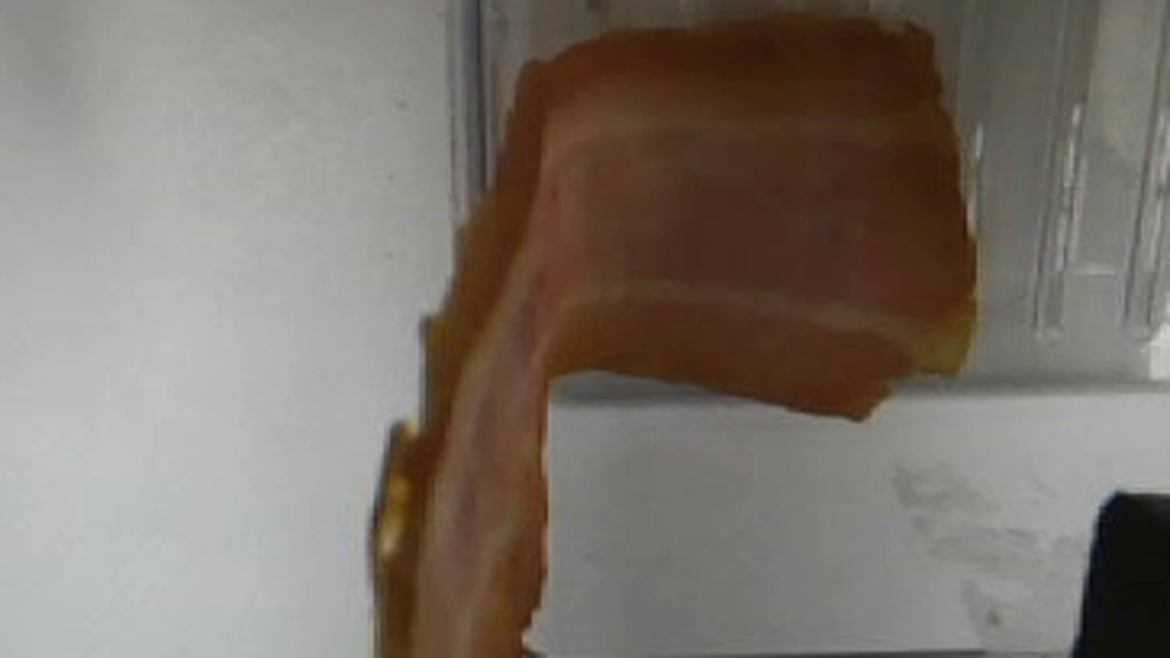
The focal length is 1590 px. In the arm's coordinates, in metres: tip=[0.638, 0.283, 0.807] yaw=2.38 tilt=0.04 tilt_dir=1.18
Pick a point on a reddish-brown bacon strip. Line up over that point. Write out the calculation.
Reddish-brown bacon strip: pixel (720, 208)
Going straight down, the gripper lands at: (438, 618)
Error right in the image: about 0.034 m
Error up in the image: about 0.005 m
Image right, in the arm's axes = (cos(yaw), sin(yaw)) = (cos(2.38), sin(2.38)) = (-0.724, 0.690)
Image up, in the arm's axes = (-sin(yaw), cos(yaw)) = (-0.690, -0.724)
Move = error right * image right + error up * image up = 0.034 * (-0.724, 0.690) + 0.005 * (-0.690, -0.724) = (-0.028, 0.020) m
New position = tip + move = (0.638, 0.283) + (-0.028, 0.020) = (0.610, 0.303) m
Distance to move = sqrt((-0.028)^2 + 0.020^2) = 0.034 m
Already lined up (within 0.02 m)? 0.034 >= 0.02, so no
